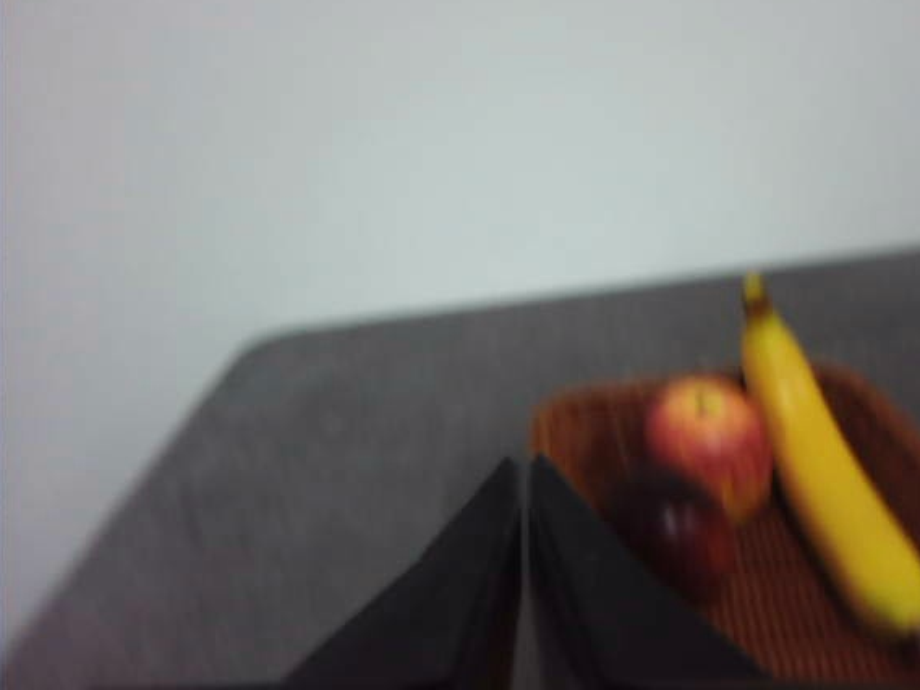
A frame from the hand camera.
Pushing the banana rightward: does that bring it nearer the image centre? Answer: no
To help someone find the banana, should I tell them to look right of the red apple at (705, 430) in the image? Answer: yes
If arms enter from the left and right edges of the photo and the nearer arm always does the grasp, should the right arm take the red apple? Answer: yes
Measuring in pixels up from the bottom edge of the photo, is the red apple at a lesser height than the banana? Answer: no
